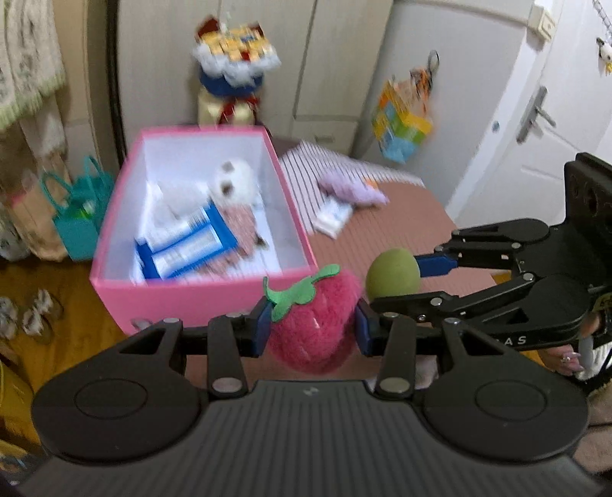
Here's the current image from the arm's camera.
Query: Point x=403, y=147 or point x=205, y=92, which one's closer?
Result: point x=205, y=92
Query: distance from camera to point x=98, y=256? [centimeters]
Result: 20.9 cm
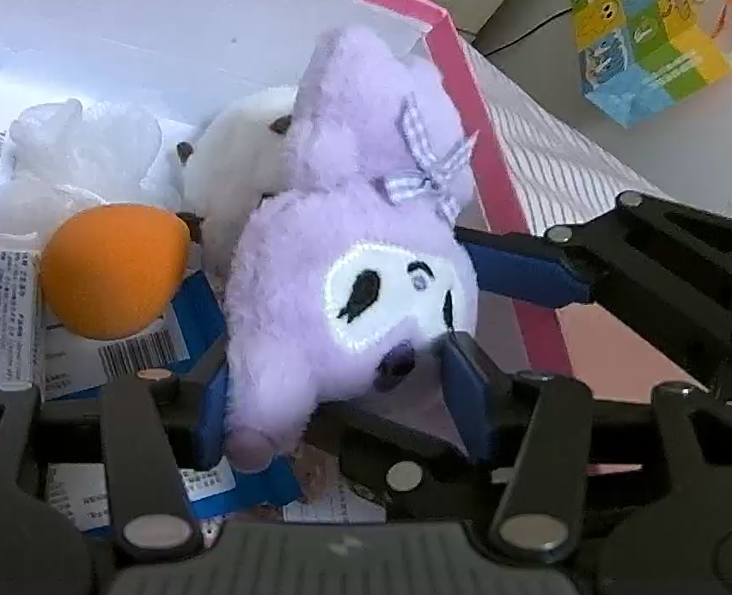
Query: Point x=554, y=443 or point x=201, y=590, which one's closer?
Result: point x=201, y=590
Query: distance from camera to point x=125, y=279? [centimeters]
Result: 17.6 cm
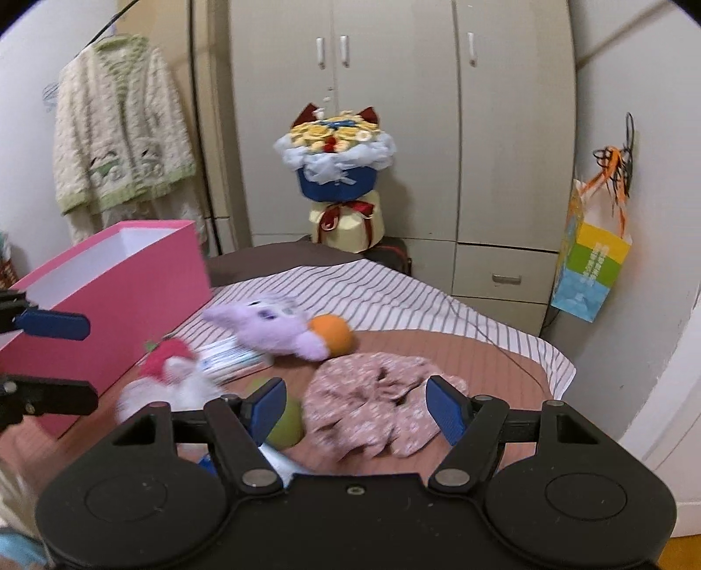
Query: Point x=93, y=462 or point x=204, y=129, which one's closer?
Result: point x=93, y=462
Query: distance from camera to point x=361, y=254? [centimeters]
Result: 86.1 cm
